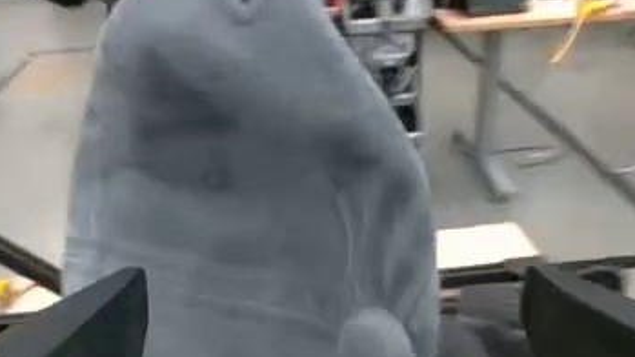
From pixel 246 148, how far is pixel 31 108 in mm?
3920

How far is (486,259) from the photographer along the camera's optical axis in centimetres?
81.7

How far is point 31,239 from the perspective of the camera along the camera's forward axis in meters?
2.329

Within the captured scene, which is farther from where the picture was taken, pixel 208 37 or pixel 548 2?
pixel 548 2

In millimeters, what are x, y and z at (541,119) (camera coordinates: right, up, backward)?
(1194, 317, -3236)

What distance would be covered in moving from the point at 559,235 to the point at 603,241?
6.04 inches

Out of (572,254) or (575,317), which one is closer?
(575,317)

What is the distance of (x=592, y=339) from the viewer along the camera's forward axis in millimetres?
87

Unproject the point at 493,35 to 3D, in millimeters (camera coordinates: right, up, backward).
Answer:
(730, 595, -2506)

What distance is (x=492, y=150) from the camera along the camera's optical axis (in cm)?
277.5

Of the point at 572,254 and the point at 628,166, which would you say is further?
the point at 628,166

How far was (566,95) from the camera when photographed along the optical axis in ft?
11.403

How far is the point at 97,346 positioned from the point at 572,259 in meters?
2.341

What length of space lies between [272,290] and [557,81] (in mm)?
3874

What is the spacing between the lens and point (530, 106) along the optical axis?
3.379 metres

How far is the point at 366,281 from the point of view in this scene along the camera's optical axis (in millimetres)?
124

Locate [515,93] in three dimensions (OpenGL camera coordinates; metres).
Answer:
(1.159, 0.497, -3.543)

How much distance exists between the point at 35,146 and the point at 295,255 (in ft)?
11.007

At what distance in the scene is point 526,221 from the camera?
242.3cm

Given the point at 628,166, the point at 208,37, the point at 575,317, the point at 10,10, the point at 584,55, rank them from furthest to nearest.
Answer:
the point at 10,10 → the point at 584,55 → the point at 628,166 → the point at 208,37 → the point at 575,317

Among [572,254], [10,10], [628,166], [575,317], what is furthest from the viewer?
[10,10]

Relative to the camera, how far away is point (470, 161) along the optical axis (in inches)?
111.78

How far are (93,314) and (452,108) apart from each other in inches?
134.49
